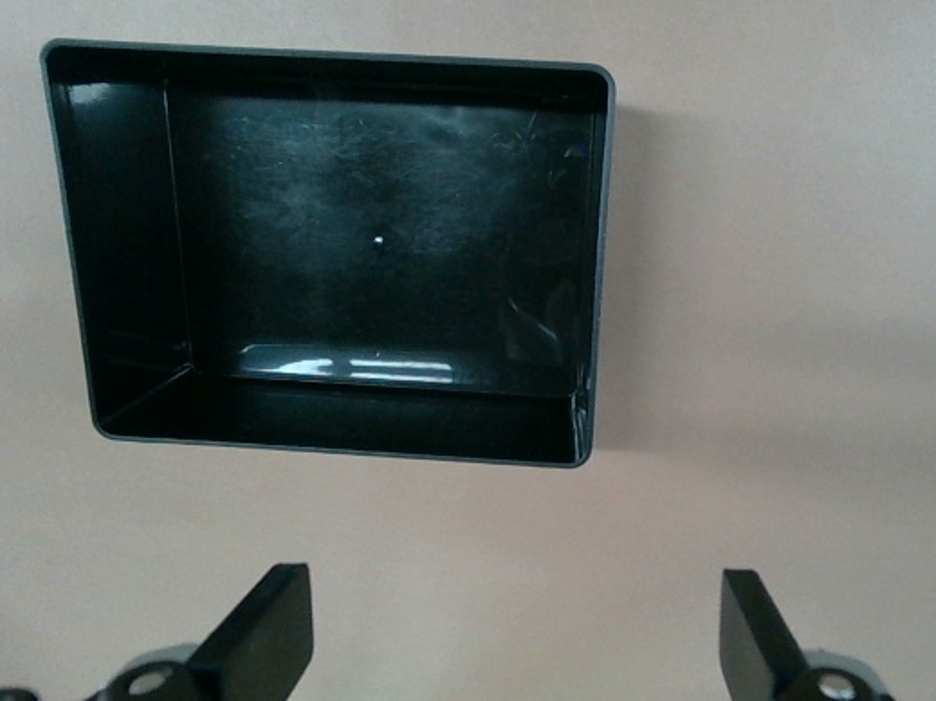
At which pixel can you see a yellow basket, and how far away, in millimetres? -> No yellow basket in this image.
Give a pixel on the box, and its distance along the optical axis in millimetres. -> (332, 249), 516 millimeters
